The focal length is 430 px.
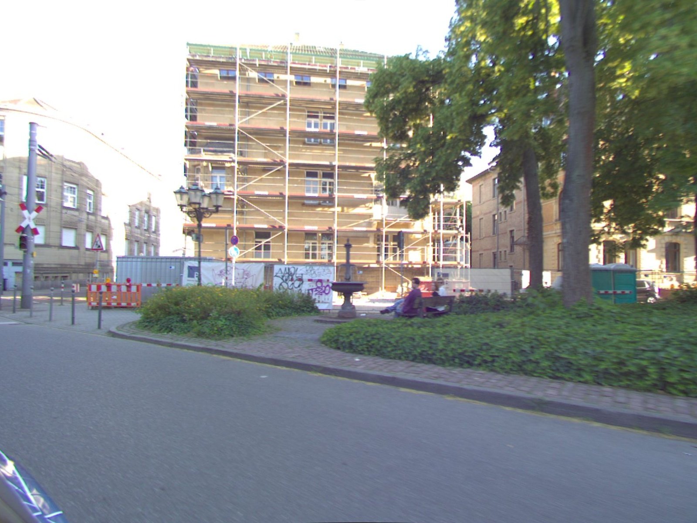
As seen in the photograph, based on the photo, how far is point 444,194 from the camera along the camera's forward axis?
14095 millimetres

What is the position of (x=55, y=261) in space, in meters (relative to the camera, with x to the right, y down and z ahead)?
(-27.11, -0.04, 41.29)

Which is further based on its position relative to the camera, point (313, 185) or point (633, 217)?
point (313, 185)

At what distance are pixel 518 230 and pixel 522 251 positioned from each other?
2146 millimetres

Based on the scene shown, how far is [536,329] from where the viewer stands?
6910mm

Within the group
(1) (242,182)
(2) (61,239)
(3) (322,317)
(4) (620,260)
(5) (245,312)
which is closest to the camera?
(5) (245,312)

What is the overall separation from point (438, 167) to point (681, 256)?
2981cm

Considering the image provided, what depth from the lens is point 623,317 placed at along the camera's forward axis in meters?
7.25

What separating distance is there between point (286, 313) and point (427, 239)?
1738 centimetres

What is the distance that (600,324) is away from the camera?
23.2 ft

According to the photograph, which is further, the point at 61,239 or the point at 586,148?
the point at 61,239

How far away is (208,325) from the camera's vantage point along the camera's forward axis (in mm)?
9906

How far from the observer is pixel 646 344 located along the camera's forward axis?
5.81m

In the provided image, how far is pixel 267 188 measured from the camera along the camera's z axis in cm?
2836

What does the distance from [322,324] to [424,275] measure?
18.5m

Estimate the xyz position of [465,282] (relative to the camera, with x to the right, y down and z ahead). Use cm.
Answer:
(494, 86, 1817)

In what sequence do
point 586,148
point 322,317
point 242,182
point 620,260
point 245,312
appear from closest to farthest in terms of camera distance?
point 586,148
point 245,312
point 322,317
point 242,182
point 620,260

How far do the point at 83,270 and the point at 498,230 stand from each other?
42664mm

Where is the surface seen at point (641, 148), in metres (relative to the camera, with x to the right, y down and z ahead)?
(9.34, -3.50, 13.54)

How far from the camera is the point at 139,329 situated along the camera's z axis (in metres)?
11.1

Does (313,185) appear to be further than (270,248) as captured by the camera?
No

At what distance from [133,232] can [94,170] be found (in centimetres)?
1199

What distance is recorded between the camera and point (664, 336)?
5.81 meters
